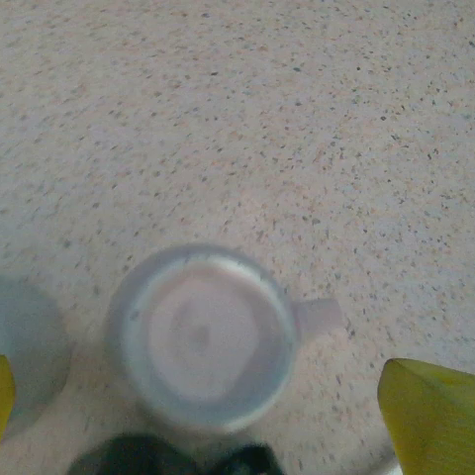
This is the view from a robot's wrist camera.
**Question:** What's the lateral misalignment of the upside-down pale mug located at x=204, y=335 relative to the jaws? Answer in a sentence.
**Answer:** That's 0.1 in right.

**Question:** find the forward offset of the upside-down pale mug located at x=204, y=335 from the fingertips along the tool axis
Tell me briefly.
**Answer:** The upside-down pale mug located at x=204, y=335: 0.9 in.

